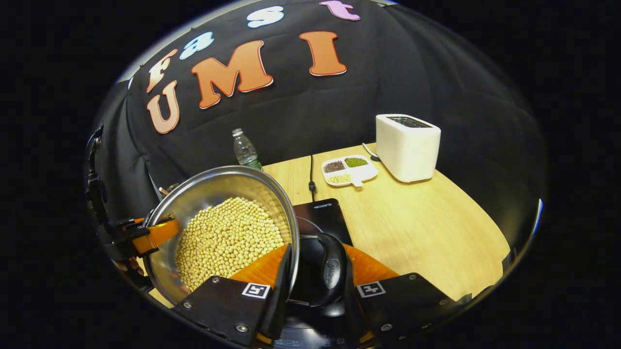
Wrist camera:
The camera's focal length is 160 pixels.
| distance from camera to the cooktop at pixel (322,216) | 0.262 metres |
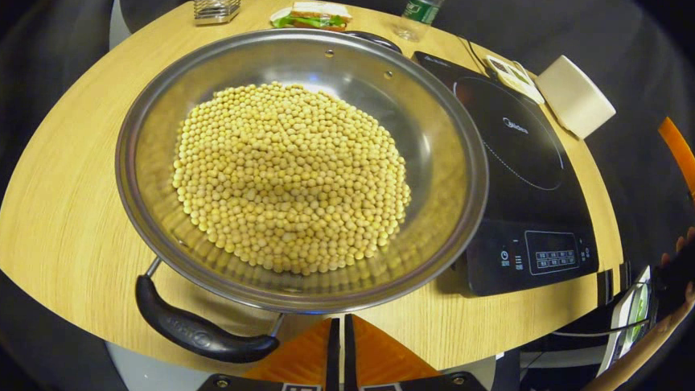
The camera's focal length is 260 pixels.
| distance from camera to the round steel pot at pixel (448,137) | 0.189 metres |
